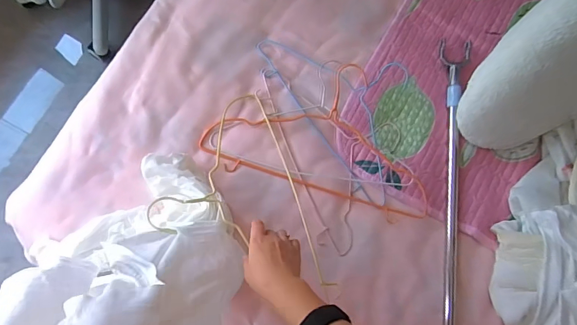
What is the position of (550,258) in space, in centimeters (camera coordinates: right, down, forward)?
(45.1, 16.6, 68.9)

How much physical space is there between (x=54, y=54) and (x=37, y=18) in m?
0.545

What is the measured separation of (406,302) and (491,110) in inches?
14.57

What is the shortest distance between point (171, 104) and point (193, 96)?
43 millimetres

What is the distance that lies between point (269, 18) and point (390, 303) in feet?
1.903

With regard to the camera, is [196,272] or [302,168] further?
[302,168]

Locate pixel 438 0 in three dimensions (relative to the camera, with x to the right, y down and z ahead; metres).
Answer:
(0.300, -0.324, 0.796)

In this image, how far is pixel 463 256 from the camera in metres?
0.753

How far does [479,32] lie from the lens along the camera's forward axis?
31.33 inches

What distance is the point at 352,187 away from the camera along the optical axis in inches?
29.58

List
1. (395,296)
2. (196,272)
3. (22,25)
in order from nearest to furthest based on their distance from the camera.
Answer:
(196,272) < (395,296) < (22,25)

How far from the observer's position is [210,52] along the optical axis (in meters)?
0.759

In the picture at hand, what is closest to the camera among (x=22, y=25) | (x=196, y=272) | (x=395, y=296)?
(x=196, y=272)

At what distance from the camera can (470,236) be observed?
2.474ft

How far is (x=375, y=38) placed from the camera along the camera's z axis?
78.0cm

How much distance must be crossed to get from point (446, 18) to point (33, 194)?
0.843 metres

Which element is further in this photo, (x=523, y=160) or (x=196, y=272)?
(x=523, y=160)

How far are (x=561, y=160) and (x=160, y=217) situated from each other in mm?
736

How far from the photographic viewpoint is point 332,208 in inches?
29.38

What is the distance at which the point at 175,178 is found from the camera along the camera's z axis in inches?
26.21

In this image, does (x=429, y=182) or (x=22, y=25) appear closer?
(x=429, y=182)

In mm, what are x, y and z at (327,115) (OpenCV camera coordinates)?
(74, -88, 753)

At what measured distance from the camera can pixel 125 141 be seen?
0.726 meters
